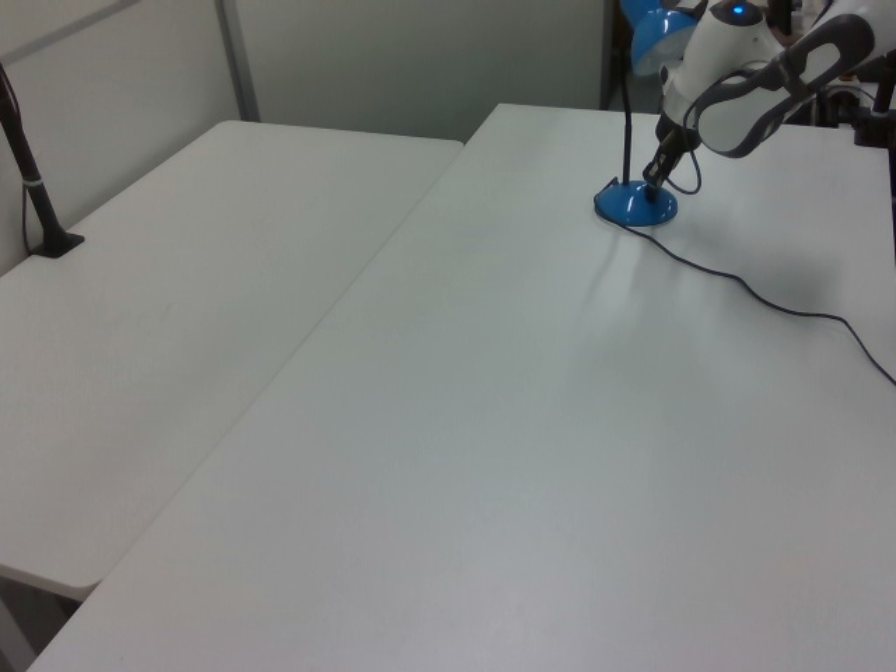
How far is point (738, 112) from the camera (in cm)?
109.7
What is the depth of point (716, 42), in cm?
115.1
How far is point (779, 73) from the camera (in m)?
1.043
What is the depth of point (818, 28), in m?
1.002
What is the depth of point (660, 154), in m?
1.340
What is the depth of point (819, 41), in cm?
99.6
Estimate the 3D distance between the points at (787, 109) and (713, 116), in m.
0.094
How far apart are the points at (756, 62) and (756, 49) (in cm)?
1.8
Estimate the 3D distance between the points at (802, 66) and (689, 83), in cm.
21.9
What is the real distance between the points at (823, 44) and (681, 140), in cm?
32.1
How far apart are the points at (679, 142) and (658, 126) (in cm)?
4.4
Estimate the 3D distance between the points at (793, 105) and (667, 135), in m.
0.270
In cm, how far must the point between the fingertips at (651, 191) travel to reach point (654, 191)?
1.9
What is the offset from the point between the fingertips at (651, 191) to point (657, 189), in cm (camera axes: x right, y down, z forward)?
0.5, 0.1, -1.8
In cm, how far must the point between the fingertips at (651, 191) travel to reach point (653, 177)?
10.5
